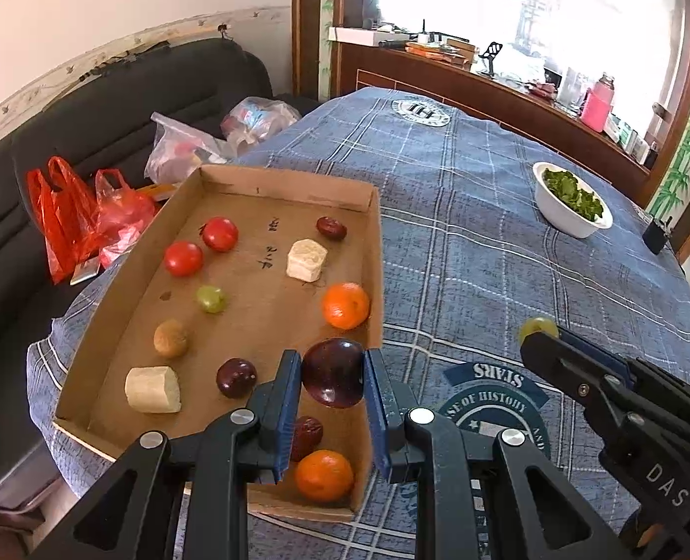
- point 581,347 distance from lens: 11.6 centimeters.
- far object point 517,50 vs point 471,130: Point 517,50.
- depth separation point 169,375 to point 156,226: 7.3 centimeters.
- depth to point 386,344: 23.9 centimeters.
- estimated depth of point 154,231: 24.3 centimeters.
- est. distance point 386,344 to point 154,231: 23.2 centimeters.
